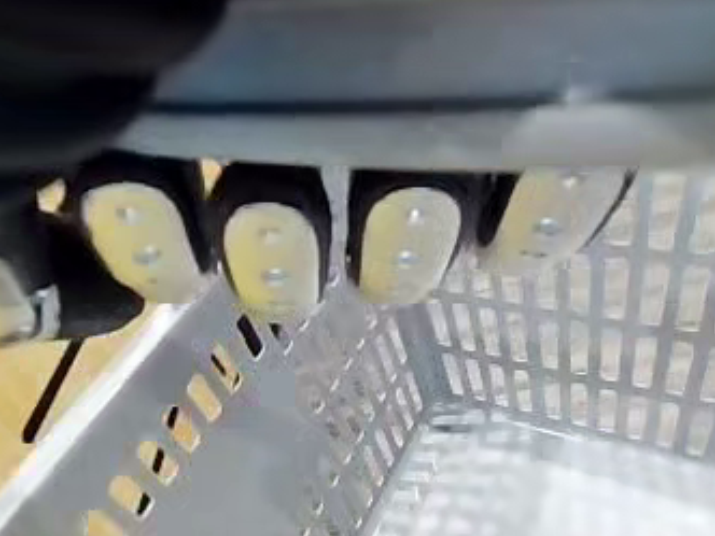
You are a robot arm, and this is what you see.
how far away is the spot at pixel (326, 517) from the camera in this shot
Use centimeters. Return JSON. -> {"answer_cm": 29.4}
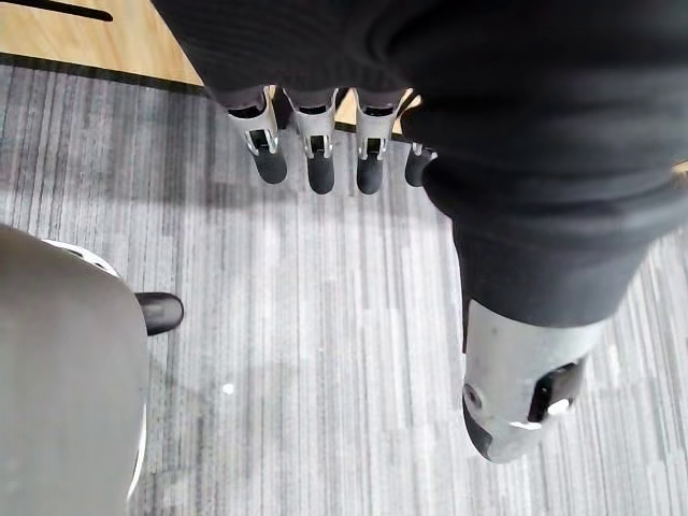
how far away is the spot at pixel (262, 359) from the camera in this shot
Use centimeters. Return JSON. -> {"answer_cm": 59.9}
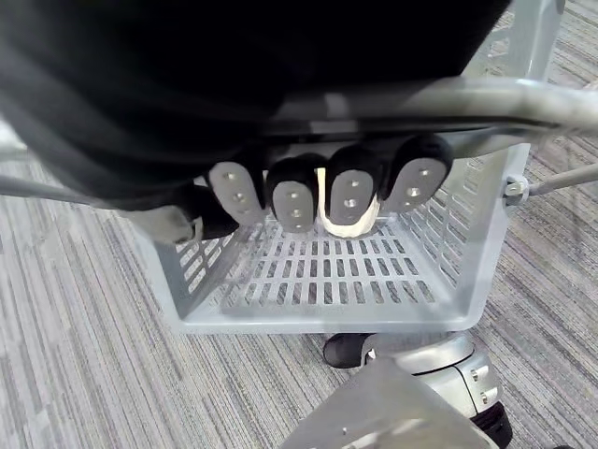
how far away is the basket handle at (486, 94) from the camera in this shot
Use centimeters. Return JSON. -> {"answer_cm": 6.0}
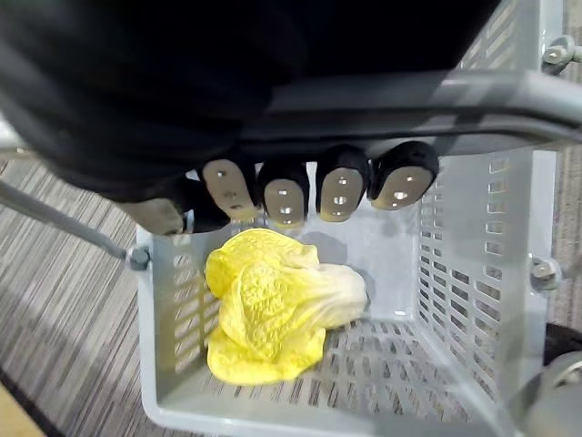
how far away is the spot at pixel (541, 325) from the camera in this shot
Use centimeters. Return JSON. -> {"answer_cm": 13.9}
